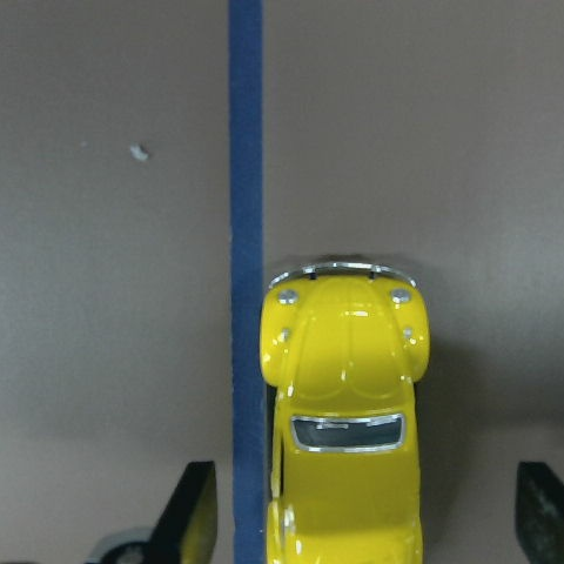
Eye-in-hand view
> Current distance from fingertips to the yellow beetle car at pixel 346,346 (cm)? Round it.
~4 centimetres.
